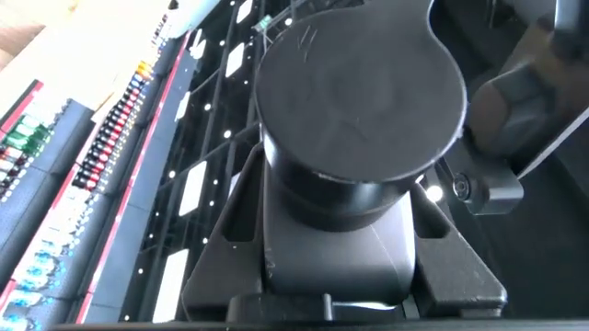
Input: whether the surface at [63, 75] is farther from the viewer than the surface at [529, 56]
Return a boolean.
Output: True
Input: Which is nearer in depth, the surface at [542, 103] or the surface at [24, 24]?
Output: surface at [542, 103]
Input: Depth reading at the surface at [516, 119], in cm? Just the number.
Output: 18.3
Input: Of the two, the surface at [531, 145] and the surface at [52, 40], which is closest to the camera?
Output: surface at [531, 145]
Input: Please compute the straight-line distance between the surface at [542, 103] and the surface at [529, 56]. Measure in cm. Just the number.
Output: 3.5
